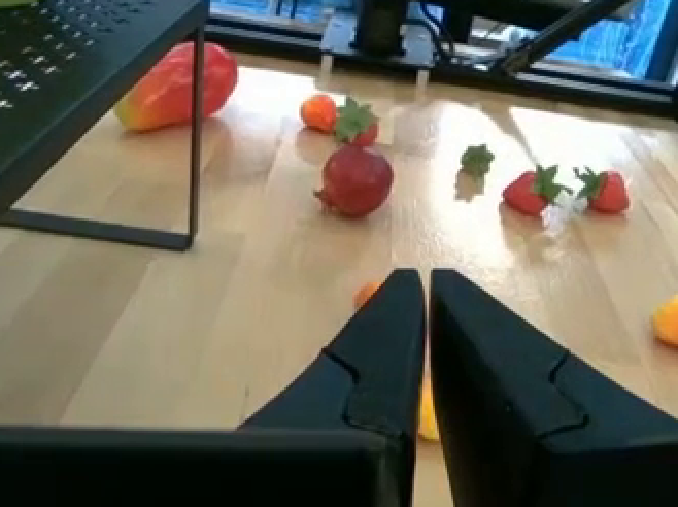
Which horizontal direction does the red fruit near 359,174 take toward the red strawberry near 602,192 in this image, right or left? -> right
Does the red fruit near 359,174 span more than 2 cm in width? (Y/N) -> Y
